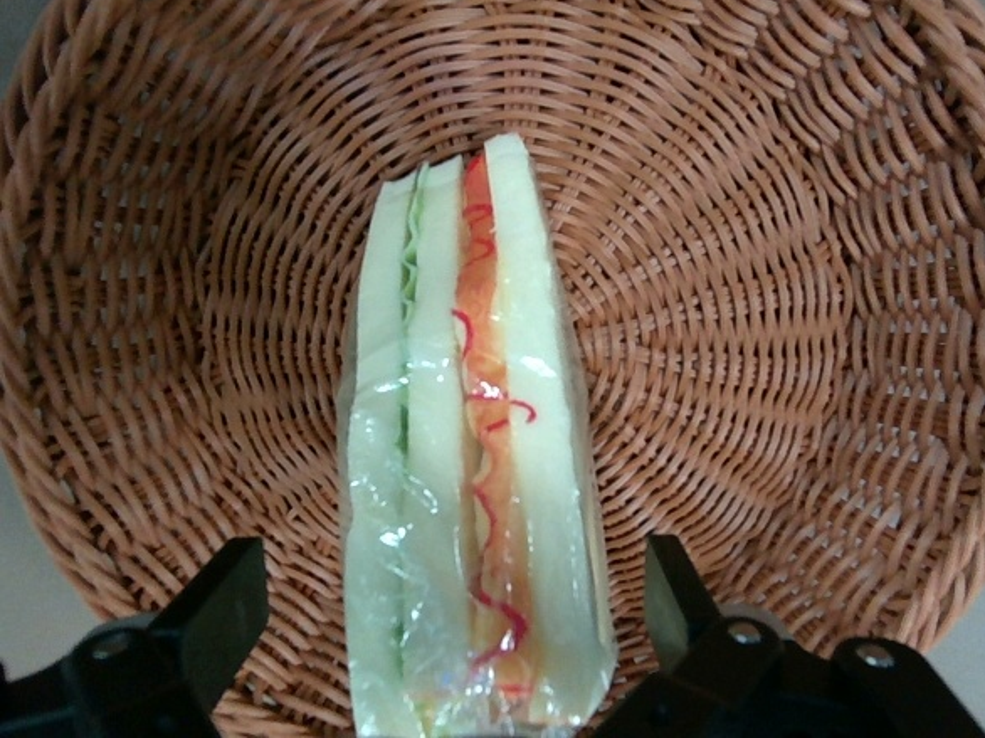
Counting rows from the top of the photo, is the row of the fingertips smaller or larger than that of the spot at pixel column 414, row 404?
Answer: larger
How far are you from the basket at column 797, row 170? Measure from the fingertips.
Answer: 5.7 inches
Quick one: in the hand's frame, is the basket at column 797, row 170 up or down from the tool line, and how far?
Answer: 3.9 inches up
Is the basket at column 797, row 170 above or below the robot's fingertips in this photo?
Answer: above
